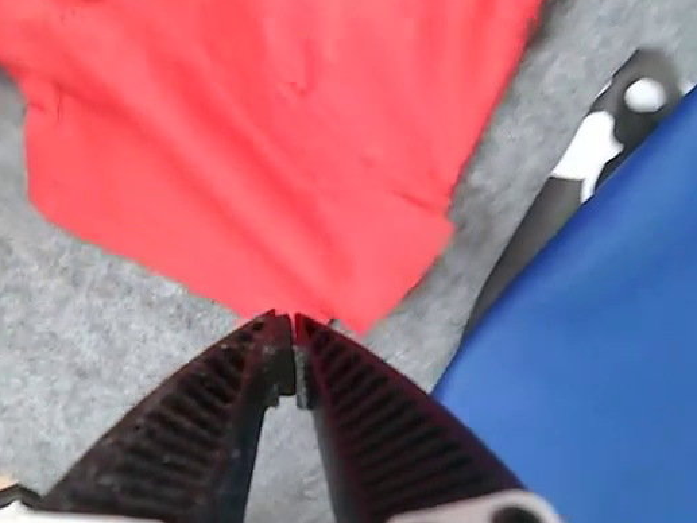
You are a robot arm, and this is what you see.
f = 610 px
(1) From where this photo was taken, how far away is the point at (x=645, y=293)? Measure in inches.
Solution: The point at (x=645, y=293) appears at a camera distance of 7.7 in.
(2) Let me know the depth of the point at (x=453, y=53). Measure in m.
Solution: The point at (x=453, y=53) lies at roughly 0.192 m from the camera.
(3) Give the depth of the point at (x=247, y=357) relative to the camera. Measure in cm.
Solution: Measured from the camera, the point at (x=247, y=357) is 11.7 cm away.
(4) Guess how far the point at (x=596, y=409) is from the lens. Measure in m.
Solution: Seen from the camera, the point at (x=596, y=409) lies at a depth of 0.202 m.
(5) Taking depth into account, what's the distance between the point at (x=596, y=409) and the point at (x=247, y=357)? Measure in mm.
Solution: The estimated distance from the point at (x=247, y=357) to the point at (x=596, y=409) is 134 mm.
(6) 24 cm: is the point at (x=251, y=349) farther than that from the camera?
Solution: No
